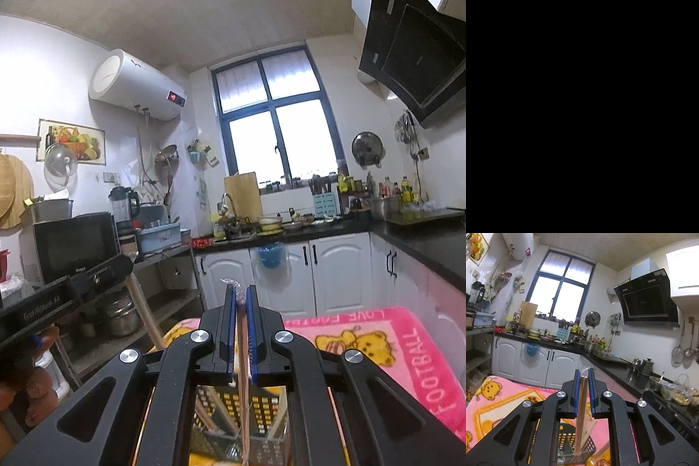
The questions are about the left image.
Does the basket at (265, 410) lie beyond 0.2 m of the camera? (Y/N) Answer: Y
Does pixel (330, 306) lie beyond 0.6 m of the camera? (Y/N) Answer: Y
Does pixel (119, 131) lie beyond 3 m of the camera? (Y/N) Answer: N
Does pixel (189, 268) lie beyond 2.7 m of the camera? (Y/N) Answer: N
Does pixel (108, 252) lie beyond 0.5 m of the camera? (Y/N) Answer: Y
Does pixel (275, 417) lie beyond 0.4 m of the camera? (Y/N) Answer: N
